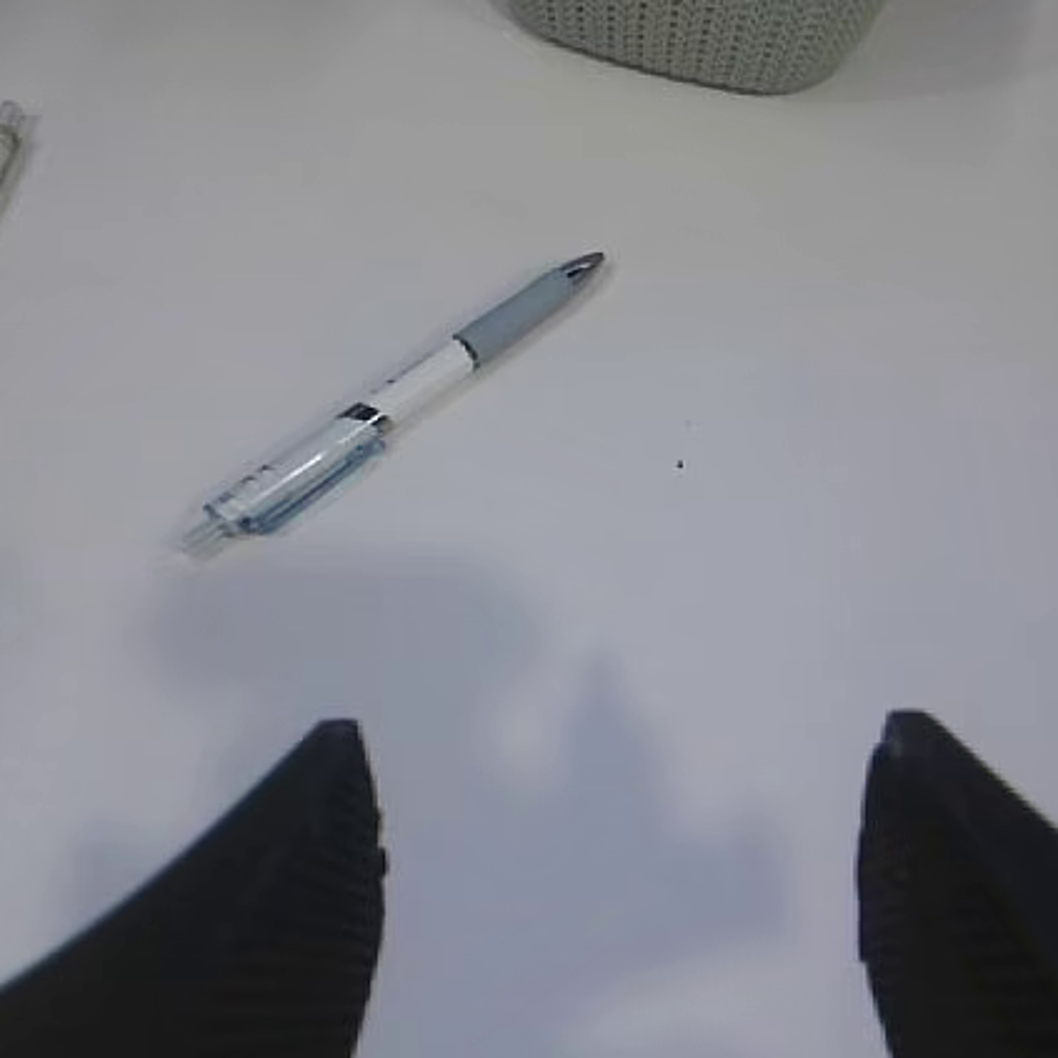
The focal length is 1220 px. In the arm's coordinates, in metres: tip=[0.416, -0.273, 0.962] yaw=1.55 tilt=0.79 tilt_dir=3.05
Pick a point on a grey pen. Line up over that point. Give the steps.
Grey pen: pixel (308, 466)
Going straight down, the gripper lands at: (541, 874)
Offset right in the picture ~ -0.063 m
Offset up in the picture ~ 0.105 m
Picture right, in the arm's axes = (cos(yaw), sin(yaw)) = (cos(1.55), sin(1.55)) = (0.021, 1.000)
Picture up, in the arm's axes = (-sin(yaw), cos(yaw)) = (-1.000, 0.021)
Move = offset right * picture right + offset up * picture up = -0.063 * (0.021, 1.000) + 0.105 * (-1.000, 0.021) = (-0.106, -0.061) m
Goal = tip + move = (0.416, -0.273) + (-0.106, -0.061) = (0.310, -0.334) m
Length of the move = sqrt((-0.106)**2 + (-0.061)**2) = 0.122 m
Lined up to begin with (within 0.02 m)? 0.122 >= 0.02, so no
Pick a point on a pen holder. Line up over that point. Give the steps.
Pen holder: pixel (759, 16)
Going straight down, the gripper lands at: (541, 874)
Offset right in the picture ~ 0.062 m
Offset up in the picture ~ 0.247 m
Picture right, in the arm's axes = (cos(yaw), sin(yaw)) = (cos(1.55), sin(1.55)) = (0.021, 1.000)
Picture up, in the arm's axes = (-sin(yaw), cos(yaw)) = (-1.000, 0.021)
Move = offset right * picture right + offset up * picture up = 0.062 * (0.021, 1.000) + 0.247 * (-1.000, 0.021) = (-0.246, 0.067) m
Goal = tip + move = (0.416, -0.273) + (-0.246, 0.067) = (0.170, -0.206) m
Length of the move = sqrt((-0.246)**2 + 0.067**2) = 0.255 m
Lined up to begin with (within 0.02 m)? 0.255 >= 0.02, so no
